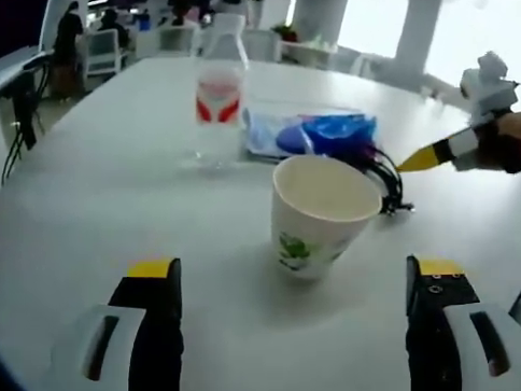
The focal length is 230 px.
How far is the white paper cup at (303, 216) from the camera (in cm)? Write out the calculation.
Actual size ≈ 8.3 cm
Opposite edges: (275, 249), (348, 165)
Size in pixels = sqrt((348 - 275)^2 + (249 - 165)^2) = 111 px
Distance = focal length * actual size / size in pixels = 230 * 8.3 / 111 = 17.2 cm
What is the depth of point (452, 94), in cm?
205.8
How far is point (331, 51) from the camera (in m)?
2.985
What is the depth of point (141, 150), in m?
0.271
